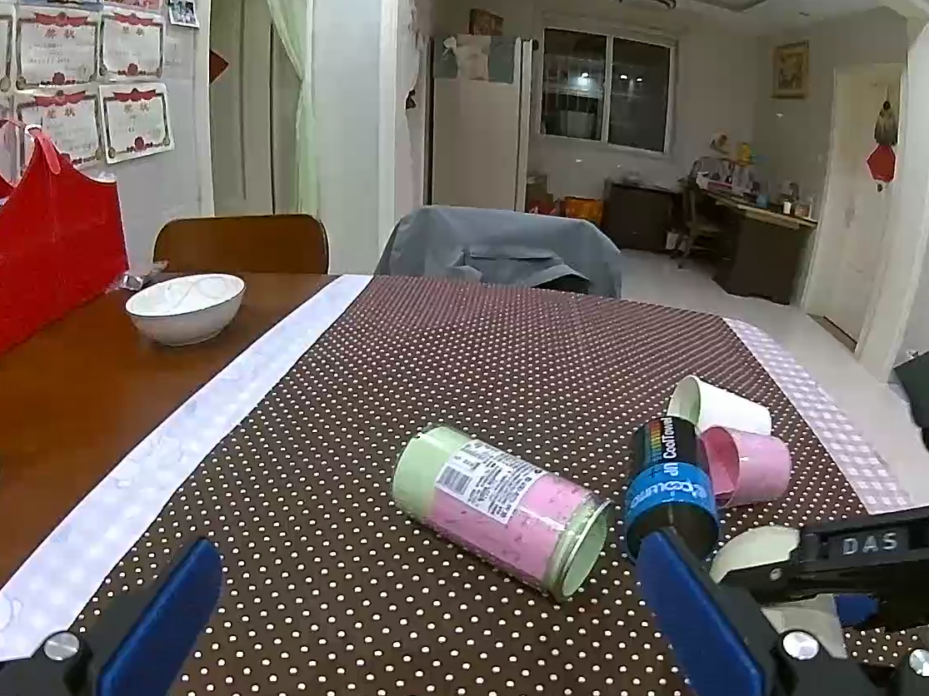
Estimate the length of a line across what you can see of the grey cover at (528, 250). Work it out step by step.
Physical size ≈ 48.6 cm
Edges: (390, 237), (620, 260)
Apparent size = √((620 - 390)² + (260 - 237)²) = 231 px
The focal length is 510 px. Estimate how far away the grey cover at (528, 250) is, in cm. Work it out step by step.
Depth = focal length · physical size / apparent size = 510 · 48.6 / 231 = 107.3 cm
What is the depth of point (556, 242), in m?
1.014
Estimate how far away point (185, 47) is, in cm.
112.8
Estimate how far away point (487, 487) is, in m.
0.291
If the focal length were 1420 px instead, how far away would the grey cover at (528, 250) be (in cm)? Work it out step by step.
Depth = focal length · physical size / apparent size = 1420 · 48.6 / 231 = 298.8 cm
